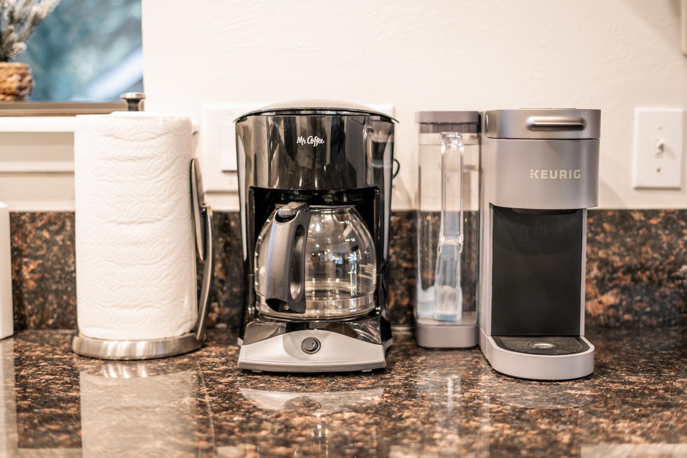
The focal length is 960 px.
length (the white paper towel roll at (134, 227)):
275 mm
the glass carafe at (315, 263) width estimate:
146 mm
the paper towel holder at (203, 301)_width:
161 mm
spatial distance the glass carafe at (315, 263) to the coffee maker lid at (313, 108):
190 mm
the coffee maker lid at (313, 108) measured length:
190 mm
